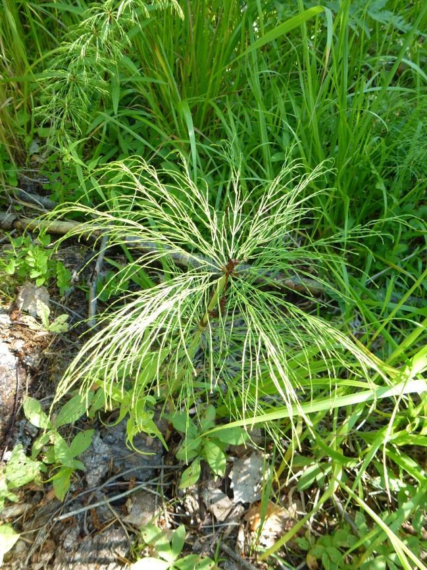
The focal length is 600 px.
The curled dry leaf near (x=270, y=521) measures 4.5 cm across.
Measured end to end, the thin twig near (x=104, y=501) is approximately 9.0 cm.
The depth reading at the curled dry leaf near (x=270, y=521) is 56.3 cm.
